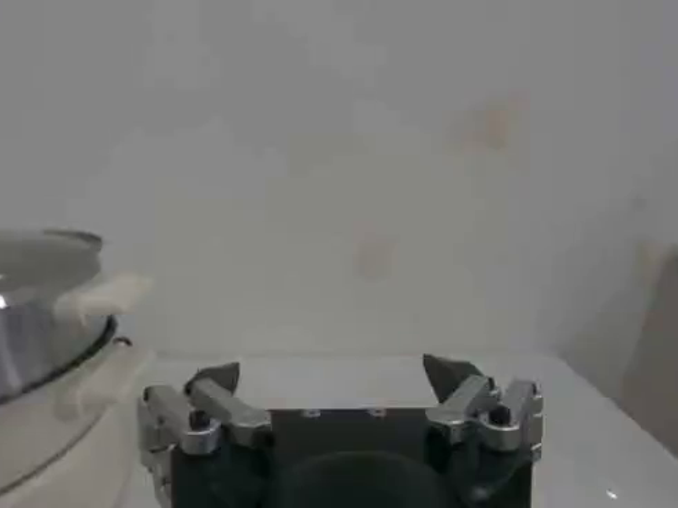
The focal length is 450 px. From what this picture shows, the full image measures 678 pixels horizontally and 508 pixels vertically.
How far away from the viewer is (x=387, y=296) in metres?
0.64

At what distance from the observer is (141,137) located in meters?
0.59

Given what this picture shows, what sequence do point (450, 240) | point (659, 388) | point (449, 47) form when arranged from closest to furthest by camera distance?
point (449, 47) → point (450, 240) → point (659, 388)

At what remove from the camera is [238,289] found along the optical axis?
63.3 cm

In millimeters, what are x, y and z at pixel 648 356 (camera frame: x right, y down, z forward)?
(444, 148, 667)

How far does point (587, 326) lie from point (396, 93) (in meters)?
0.42

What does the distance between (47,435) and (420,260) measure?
1.558 ft

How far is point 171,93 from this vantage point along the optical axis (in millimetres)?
578

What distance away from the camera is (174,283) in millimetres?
631

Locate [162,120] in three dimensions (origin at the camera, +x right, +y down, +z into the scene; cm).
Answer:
(-23.5, -17.6, 58.5)

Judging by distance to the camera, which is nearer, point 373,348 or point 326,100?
point 326,100

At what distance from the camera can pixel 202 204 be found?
0.61 meters

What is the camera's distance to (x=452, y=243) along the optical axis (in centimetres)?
62.3

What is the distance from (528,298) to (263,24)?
50.8 cm

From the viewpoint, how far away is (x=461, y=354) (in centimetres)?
65.3

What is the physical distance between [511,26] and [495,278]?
0.32 metres

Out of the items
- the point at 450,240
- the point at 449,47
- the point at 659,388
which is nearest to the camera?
the point at 449,47

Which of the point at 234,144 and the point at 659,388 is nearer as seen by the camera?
the point at 234,144

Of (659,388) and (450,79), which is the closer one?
(450,79)

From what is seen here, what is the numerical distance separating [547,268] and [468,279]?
0.11 meters

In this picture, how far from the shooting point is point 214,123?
58.6cm

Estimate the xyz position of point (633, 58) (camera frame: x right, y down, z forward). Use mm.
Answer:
(363, -241, 576)

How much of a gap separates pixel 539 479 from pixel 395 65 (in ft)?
1.57
